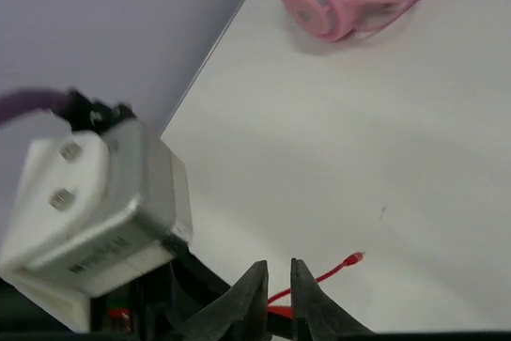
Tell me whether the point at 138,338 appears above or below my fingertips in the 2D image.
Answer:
below
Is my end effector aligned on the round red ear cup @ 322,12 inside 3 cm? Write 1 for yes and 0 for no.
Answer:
0
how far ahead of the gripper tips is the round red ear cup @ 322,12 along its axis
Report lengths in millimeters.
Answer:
350 mm
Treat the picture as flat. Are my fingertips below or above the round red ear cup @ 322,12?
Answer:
below
